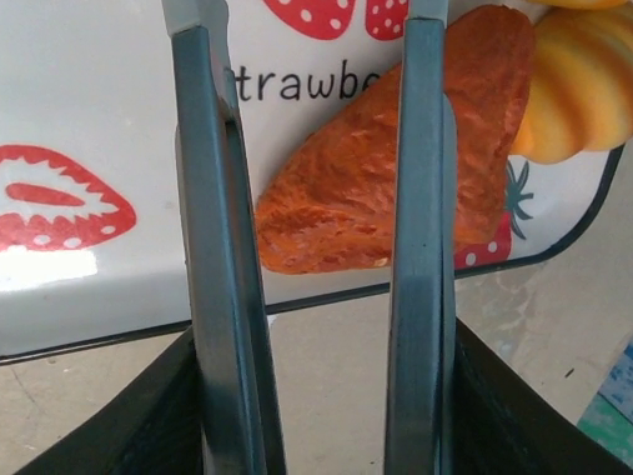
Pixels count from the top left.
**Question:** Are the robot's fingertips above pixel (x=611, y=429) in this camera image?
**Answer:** yes

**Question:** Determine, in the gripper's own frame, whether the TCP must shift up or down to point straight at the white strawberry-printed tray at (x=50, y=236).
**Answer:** down

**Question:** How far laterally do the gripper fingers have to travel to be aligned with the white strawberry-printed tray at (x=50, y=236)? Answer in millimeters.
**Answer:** left: 106 mm

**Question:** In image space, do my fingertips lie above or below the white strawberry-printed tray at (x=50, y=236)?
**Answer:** below

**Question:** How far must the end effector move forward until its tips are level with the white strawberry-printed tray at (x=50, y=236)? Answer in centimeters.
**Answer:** 8.3 cm

